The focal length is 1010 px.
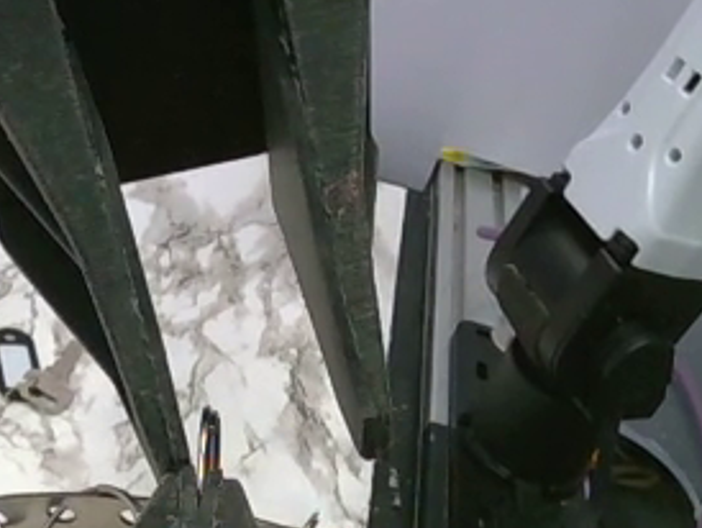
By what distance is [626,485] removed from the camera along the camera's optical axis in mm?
545

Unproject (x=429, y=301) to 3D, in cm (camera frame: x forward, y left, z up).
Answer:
(62.1, -4.6, -2.4)

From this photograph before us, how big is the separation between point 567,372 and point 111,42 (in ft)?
0.993

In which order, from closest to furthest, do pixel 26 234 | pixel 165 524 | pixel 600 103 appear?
pixel 165 524, pixel 26 234, pixel 600 103

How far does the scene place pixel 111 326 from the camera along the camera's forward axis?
0.473 feet

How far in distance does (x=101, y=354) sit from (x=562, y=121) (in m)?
0.622

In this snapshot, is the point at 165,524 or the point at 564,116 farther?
the point at 564,116

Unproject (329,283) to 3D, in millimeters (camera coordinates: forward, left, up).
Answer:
(154, 4, -3)

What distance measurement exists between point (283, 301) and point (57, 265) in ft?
1.298

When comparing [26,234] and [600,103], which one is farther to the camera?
[600,103]

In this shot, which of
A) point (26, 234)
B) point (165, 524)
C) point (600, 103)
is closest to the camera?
point (165, 524)

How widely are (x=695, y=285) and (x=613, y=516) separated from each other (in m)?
0.157

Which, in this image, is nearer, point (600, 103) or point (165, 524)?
point (165, 524)

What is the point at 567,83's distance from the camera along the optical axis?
28.93 inches

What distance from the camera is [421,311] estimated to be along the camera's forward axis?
0.612 meters

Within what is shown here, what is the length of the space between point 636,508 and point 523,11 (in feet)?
1.140

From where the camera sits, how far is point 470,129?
0.759 meters

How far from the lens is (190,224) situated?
0.603 meters

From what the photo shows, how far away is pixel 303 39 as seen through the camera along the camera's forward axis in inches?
5.86

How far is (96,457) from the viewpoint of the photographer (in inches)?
17.04

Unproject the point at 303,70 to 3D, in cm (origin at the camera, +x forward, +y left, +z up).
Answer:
(15.0, 0.7, 2.8)

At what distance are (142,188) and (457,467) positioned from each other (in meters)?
0.262

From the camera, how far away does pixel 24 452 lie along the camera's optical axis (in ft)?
1.383
